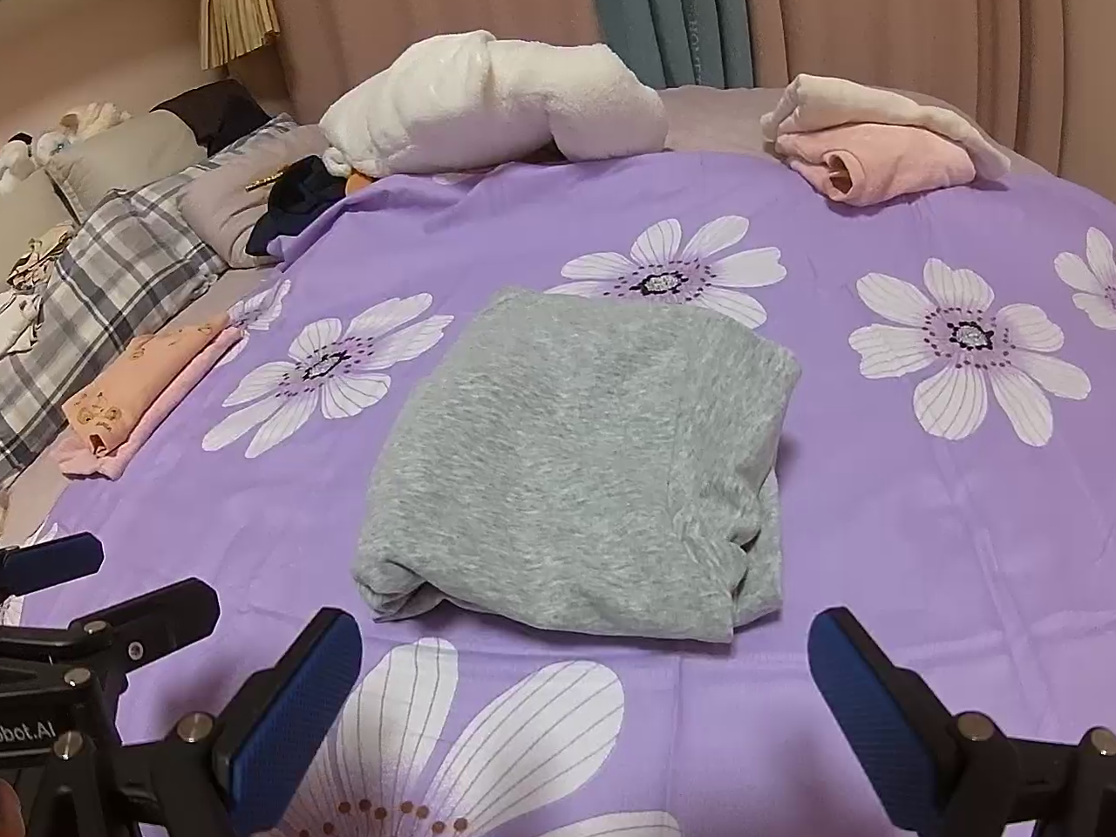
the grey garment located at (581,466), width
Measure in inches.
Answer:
Somewhere near 7.6 in.
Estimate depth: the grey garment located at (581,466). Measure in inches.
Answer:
That's 10.3 in.
